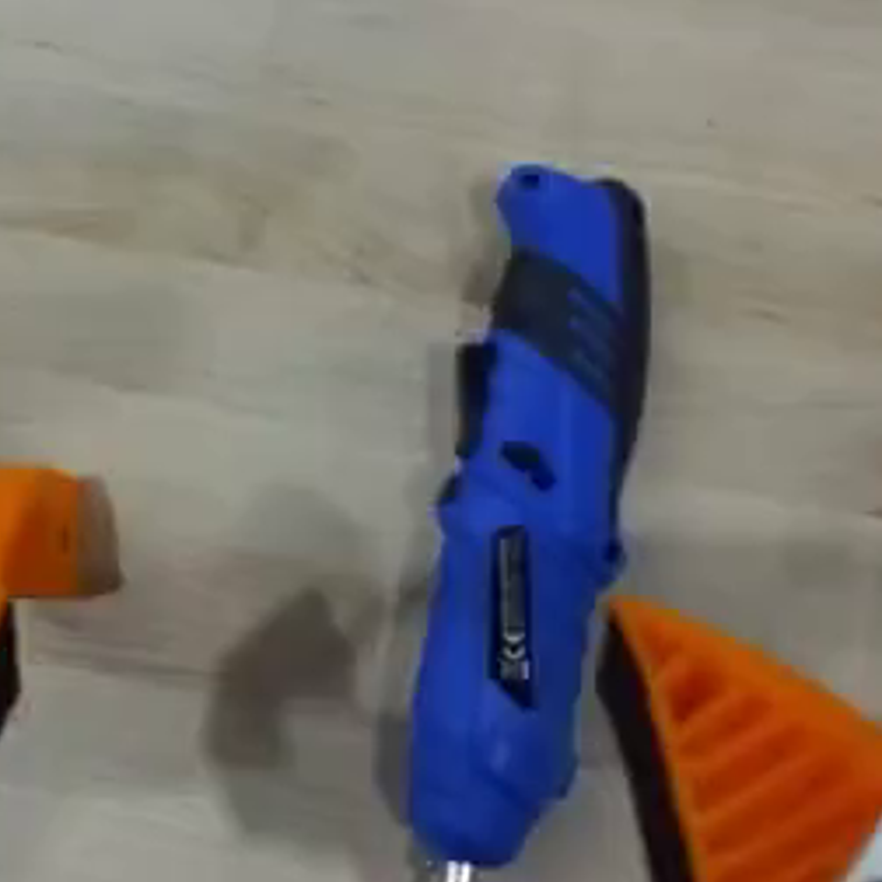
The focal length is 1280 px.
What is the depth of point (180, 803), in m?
0.404
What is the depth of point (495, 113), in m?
0.409
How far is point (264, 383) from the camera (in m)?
0.410
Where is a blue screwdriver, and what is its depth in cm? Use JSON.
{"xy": [551, 372], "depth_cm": 36.5}
